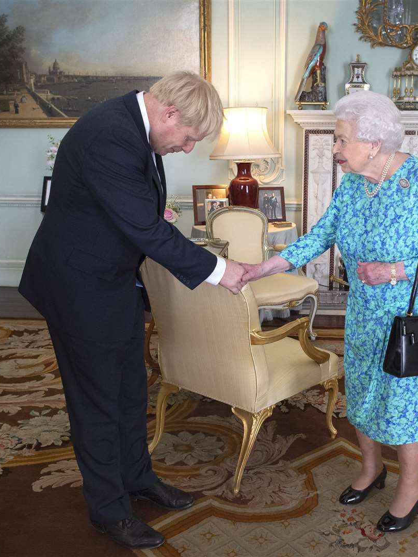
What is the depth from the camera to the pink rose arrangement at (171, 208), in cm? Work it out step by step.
Edges: (175, 198), (170, 222)
True size parallel to the image plane ≈ 17.4 cm
Apparent size = √((175 - 170)² + (222 - 198)²) = 25 px
Focal length ≈ 600 px
Depth = focal length · true size / apparent size = 600 · 17.4 / 25 = 417.6 cm
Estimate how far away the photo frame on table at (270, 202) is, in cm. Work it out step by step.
Edges: (272, 186), (272, 222)
True size parallel to the image plane ≈ 30.5 cm
Apparent size = 222 - 186 = 36 px
Depth = focal length · true size / apparent size = 600 · 30.5 / 36 = 508.3 cm
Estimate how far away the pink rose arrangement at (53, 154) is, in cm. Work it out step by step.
Edges: (55, 137), (46, 168)
True size parallel to the image plane ≈ 28.9 cm
Apparent size = √((55 - 46)² + (168 - 137)²) = 32 px
Depth = focal length · true size / apparent size = 600 · 28.9 / 32 = 541.9 cm
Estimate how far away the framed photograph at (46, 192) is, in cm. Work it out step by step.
Edges: (47, 175), (43, 213)
True size parallel to the image plane ≈ 34.5 cm
Apparent size = √((47 - 43)² + (213 - 175)²) = 38 px
Depth = focal length · true size / apparent size = 600 · 34.5 / 38 = 544.7 cm
